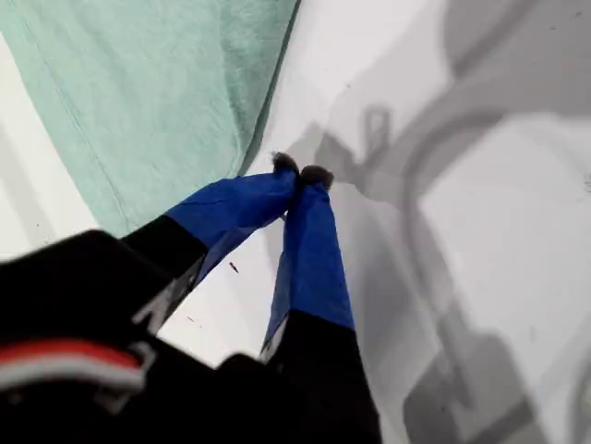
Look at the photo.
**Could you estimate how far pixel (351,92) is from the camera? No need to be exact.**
16 centimetres

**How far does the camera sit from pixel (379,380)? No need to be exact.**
19 centimetres

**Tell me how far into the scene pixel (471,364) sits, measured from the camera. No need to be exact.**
16 centimetres

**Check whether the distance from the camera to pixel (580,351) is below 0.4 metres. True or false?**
true

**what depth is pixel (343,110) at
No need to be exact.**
16 centimetres

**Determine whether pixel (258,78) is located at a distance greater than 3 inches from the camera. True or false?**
true

